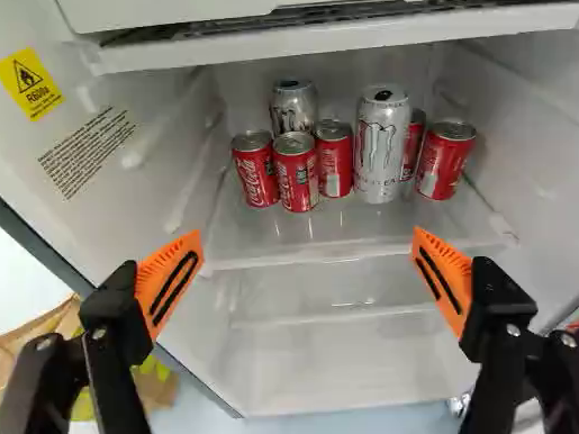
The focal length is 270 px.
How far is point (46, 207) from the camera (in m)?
0.15
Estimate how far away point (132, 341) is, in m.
0.11
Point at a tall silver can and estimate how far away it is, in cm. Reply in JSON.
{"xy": [382, 147], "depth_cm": 31.9}
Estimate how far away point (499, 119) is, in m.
0.33
